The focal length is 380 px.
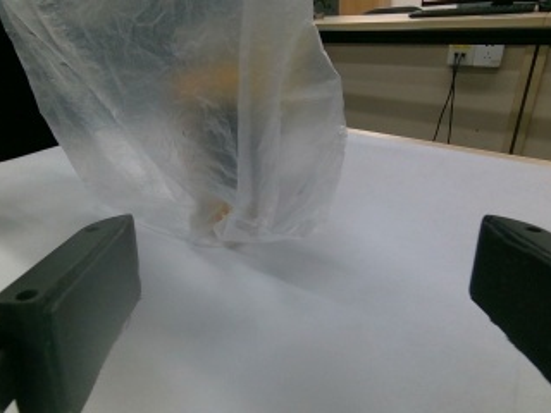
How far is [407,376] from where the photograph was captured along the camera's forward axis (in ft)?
0.661

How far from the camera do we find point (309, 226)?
27.0 centimetres

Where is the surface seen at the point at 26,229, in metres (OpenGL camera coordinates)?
(-0.248, -0.023, -0.367)

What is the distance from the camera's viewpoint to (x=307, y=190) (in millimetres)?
254

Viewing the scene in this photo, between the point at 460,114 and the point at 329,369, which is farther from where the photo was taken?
the point at 460,114

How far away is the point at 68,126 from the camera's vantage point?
0.338 m

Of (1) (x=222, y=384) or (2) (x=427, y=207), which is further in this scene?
(2) (x=427, y=207)

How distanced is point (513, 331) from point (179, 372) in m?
0.183

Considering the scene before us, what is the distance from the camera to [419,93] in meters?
1.523

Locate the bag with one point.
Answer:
(188, 121)

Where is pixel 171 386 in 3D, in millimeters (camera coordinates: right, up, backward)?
(-58, -100, -206)

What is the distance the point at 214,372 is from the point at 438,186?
289mm

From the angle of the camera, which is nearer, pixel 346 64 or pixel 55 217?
pixel 55 217

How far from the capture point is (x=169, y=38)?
22.9 cm

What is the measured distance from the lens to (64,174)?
48.8 cm

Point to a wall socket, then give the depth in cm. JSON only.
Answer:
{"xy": [476, 55], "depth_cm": 136.5}

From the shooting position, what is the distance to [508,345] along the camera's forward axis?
214 mm

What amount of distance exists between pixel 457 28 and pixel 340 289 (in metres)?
1.016

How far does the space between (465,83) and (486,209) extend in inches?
50.84
